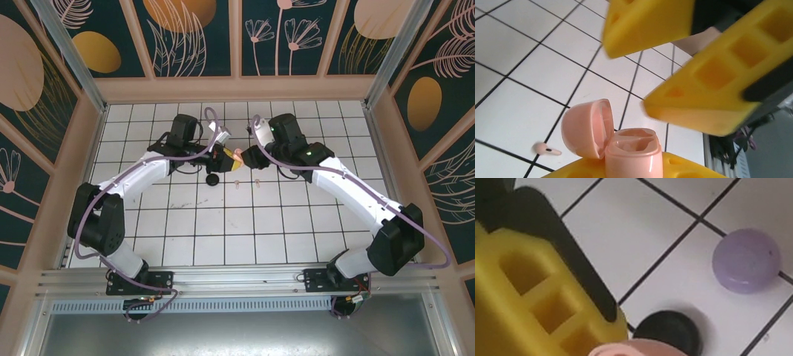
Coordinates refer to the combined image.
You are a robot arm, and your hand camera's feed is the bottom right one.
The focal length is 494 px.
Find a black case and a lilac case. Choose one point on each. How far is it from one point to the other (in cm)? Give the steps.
Black case: at (670, 330), depth: about 33.6 cm
Lilac case: at (747, 260), depth: about 34.5 cm
Gap in the image plane: about 7.2 cm
Depth gap = 34.5 - 33.6 = 0.9 cm
Distance = sqrt(gap in the image plane^2 + depth gap^2) = sqrt(7.2^2 + 0.9^2) = 7.3 cm
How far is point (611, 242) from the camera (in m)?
0.396
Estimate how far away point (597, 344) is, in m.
0.122
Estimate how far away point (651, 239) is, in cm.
39.1
